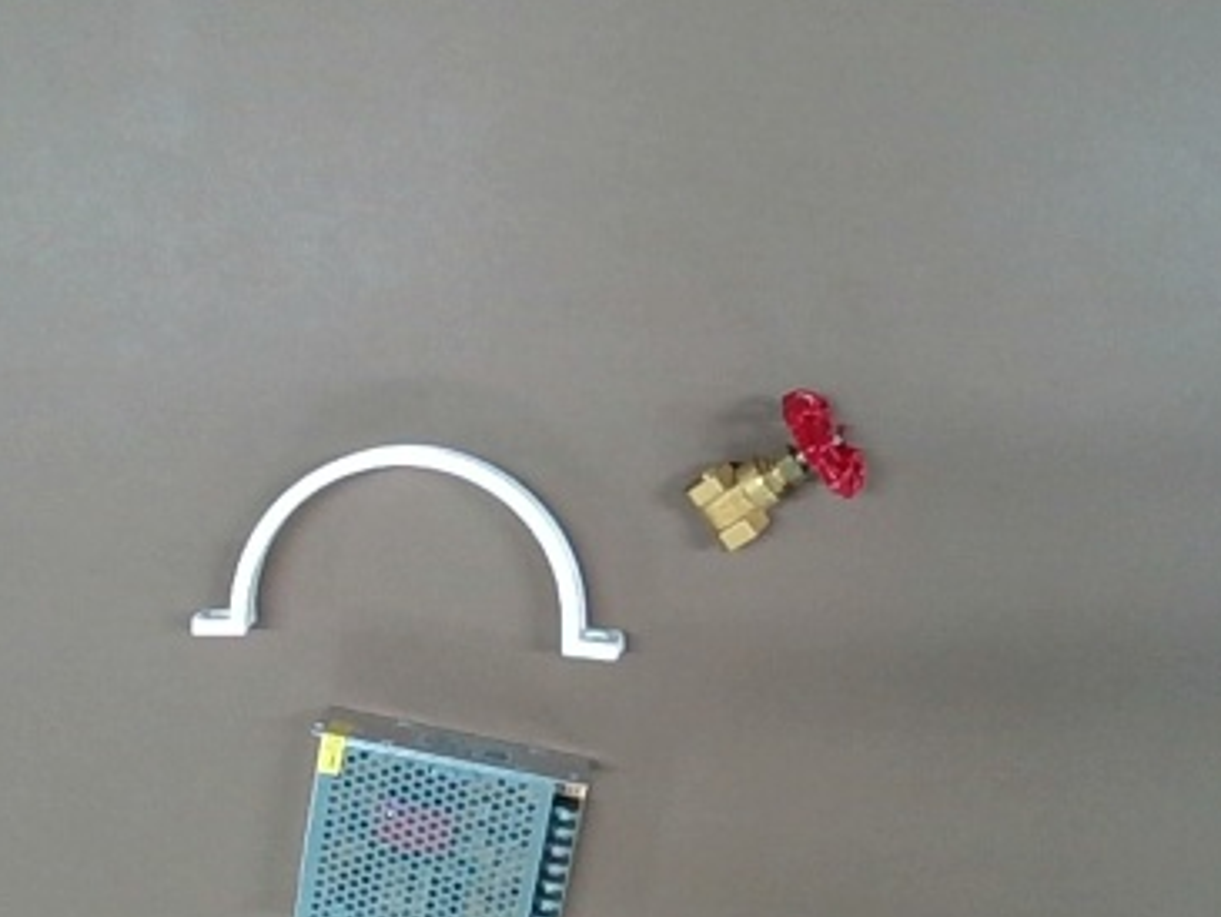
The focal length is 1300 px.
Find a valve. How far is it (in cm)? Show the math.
Location: (737, 493)
Edges: (707, 520), (838, 432)
Size in the image = sqrt((838 - 707)^2 + (520 - 432)^2) = 158 px
Actual size: about 6.8 cm
Distance = focal length * actual size / size in the image = 1300 * 6.8 / 158 = 55.9 cm
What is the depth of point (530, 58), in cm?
56.6
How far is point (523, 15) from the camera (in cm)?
56.3
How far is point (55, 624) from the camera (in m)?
0.627
